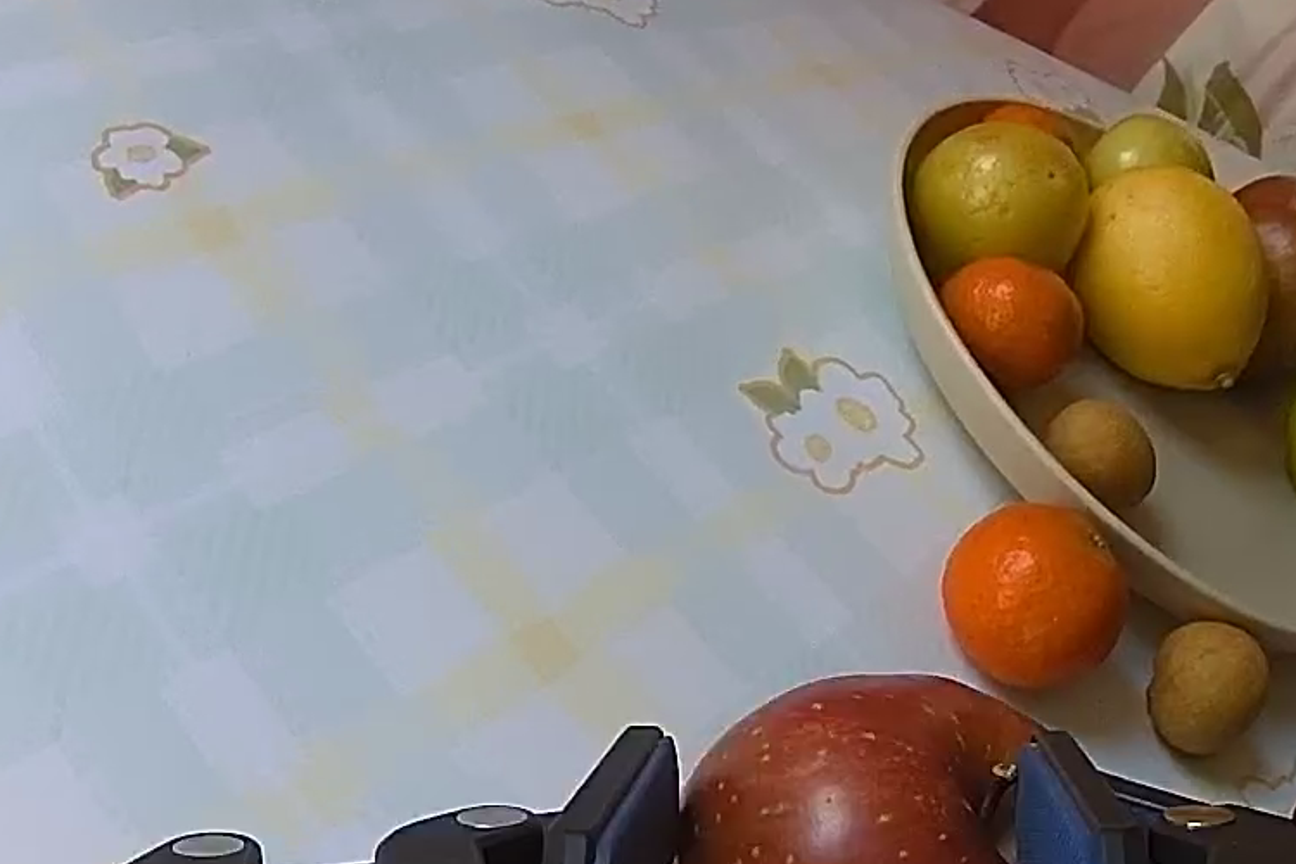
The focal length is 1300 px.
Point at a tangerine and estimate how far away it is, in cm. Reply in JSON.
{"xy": [1034, 584], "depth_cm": 24.8}
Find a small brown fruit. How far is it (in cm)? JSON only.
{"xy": [1207, 693], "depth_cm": 26.8}
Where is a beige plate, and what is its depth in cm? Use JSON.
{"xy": [1226, 538], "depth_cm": 33.9}
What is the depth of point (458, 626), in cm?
20.9
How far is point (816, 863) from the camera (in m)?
0.140
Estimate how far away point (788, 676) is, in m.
0.239
